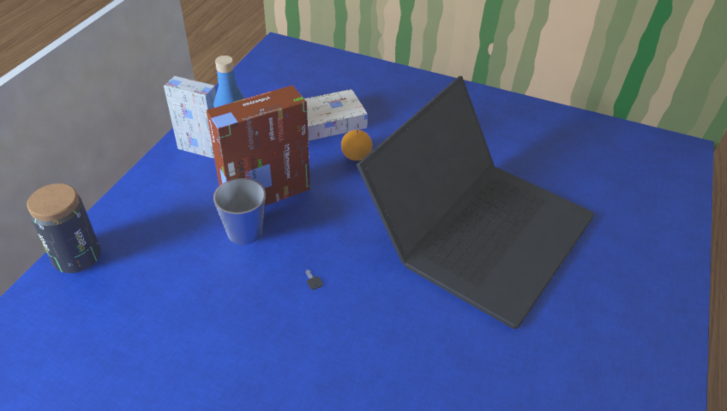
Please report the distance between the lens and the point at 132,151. About 173.0 centimeters from the camera.
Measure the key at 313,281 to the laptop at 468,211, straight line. Best guess: 32.6 centimeters.
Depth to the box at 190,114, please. 123.5 centimeters, roughly.
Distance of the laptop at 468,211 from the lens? Maybe 119.7 centimeters.
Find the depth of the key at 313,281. About 108.1 centimeters.
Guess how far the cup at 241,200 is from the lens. Estimated at 115.1 centimeters.
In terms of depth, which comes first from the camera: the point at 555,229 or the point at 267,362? the point at 267,362
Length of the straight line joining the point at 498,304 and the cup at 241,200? Approximately 48.4 centimeters.
